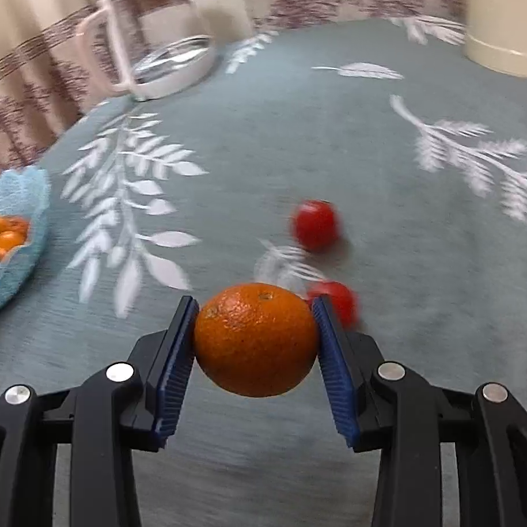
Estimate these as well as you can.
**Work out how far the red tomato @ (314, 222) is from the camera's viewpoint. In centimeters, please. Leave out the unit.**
20.4

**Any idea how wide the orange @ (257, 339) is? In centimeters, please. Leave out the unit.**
3.8

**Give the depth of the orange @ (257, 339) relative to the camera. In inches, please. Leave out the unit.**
3.8

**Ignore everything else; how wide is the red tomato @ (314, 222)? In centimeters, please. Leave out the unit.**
2.8

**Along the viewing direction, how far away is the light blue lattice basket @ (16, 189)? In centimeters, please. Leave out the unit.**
34.1

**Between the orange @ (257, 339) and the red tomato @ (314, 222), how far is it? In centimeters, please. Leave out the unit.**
11.8

